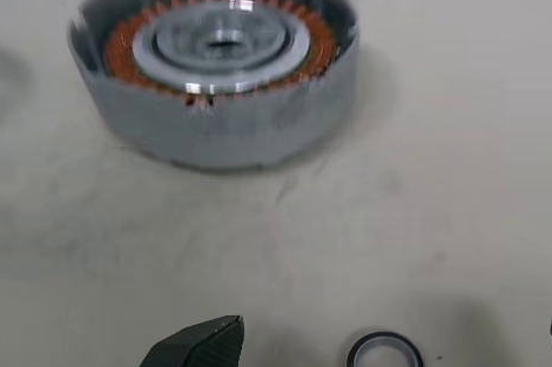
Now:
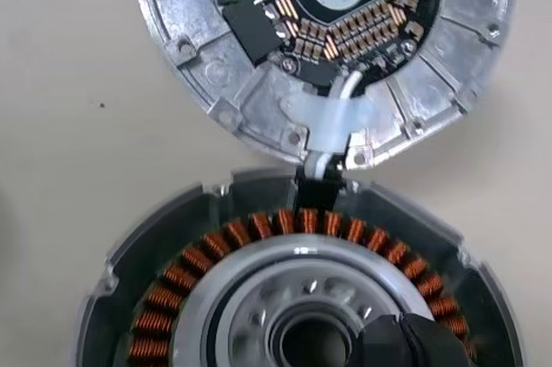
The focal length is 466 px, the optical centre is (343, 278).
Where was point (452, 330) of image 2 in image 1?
[316, 27]
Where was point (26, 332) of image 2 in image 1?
[42, 105]
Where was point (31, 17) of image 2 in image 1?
out of view
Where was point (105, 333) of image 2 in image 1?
[87, 47]
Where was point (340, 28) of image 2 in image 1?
out of view
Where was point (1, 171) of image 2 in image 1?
[2, 39]
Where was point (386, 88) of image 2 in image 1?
out of view
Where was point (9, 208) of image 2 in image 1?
[13, 54]
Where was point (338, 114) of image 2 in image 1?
out of view
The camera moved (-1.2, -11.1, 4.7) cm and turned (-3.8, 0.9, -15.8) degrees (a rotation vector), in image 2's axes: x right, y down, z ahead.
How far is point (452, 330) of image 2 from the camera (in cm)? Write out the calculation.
Same point in image 1: (316, 27)
Lens distortion: small
With the camera's turn undone = (316, 27) rotated by (3.8, -0.9, 15.8) degrees = (384, -13)
Disparity in y = -13 − 330 = -343 px
Pixels from centre = -13 − 278 = -291 px
Depth = (focal length × move down − pixels from centre × move ahead) / disparity = (466 × (-11.1) − (-291) × 4.7) / (-343) = (-5172.6 − (-1367.7)) / (-343) = -3804.9 / (-343) = 11.1 cm
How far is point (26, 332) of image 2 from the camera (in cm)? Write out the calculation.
Same point in image 1: (42, 105)
Lens distortion: small
With the camera's turn undone = (42, 105) rotated by (3.8, -0.9, 15.8) degrees = (87, -13)
Disparity in y = -13 − 332 = -345 px
Pixels from centre = -13 − 278 = -291 px
Depth = (focal length × move down − pixels from centre × move ahead) / disparity = (466 × (-11.1) − (-291) × 4.7) / (-345) = (-5172.6 − (-1367.7)) / (-345) = -3804.9 / (-345) = 11.0 cm
